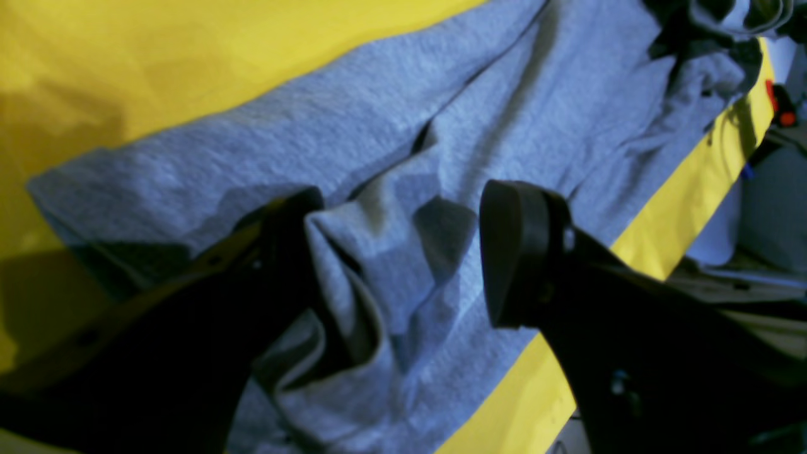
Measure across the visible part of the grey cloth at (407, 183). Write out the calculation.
Real span: about 17.8 cm
Endpoints: (355, 51), (489, 391)
Span in the image = sqrt((489 - 355)^2 + (391 - 51)^2) = 365 px
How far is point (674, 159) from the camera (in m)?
0.28
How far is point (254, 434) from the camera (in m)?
0.11
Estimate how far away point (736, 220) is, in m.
1.12
